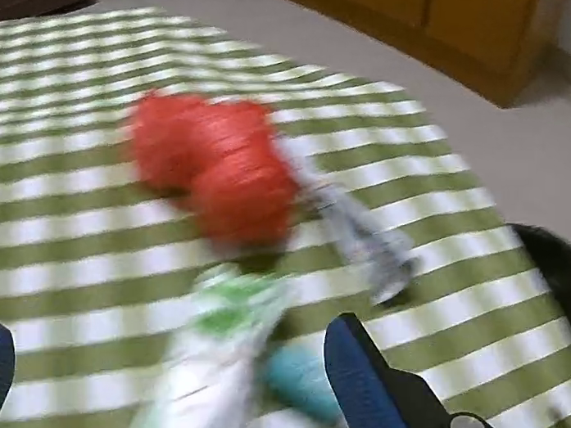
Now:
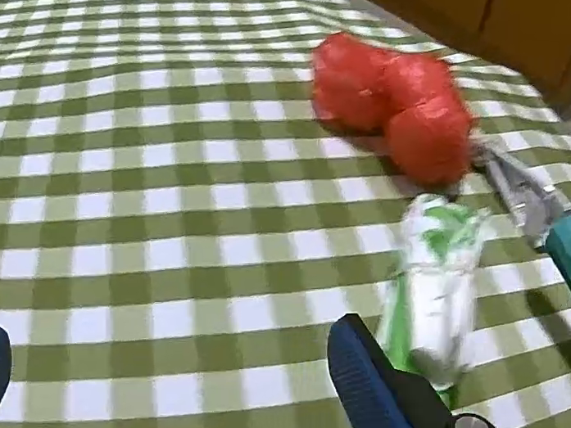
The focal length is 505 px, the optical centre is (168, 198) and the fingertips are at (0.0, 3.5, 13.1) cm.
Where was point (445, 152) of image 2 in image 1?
[257, 211]
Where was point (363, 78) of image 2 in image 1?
[171, 138]
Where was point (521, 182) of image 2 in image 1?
[356, 231]
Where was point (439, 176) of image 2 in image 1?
[254, 236]
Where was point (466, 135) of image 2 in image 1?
[287, 186]
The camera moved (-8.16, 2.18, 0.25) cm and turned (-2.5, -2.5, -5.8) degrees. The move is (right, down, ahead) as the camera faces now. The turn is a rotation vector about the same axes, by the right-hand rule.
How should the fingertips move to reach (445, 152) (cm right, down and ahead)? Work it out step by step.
Same point in image 1: (257, 211)
Lens distortion: too large to triangulate
Depth ≈ 20.2 cm
Right of the camera ≈ 12.5 cm
Down from the camera ≈ -2.1 cm
From the fingertips = (right, down, depth) - fingertips = (12.5, -2.1, 20.2) - (0.0, 3.5, 13.1) = (12.5, -5.6, 7.1) cm
Between the fingers? no
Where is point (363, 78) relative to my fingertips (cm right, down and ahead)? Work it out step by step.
Same point in image 1: (171, 138)
Lens distortion: too large to triangulate
Depth ≈ 23.1 cm
Right of the camera ≈ 9.6 cm
Down from the camera ≈ -5.9 cm
From the fingertips = (right, down, depth) - fingertips = (9.6, -5.9, 23.1) - (0.0, 3.5, 13.1) = (9.6, -9.4, 10.0) cm
Between the fingers? no
